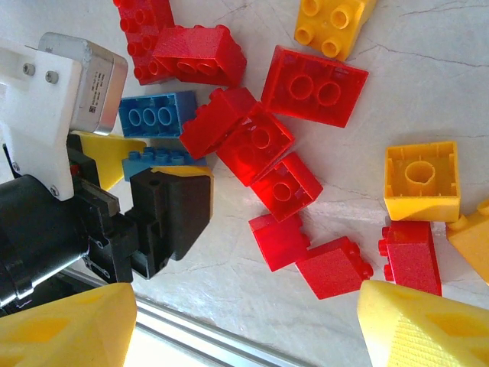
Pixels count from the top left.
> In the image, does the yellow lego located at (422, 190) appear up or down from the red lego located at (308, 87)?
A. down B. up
A.
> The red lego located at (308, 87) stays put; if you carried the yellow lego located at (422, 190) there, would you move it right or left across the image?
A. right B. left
B.
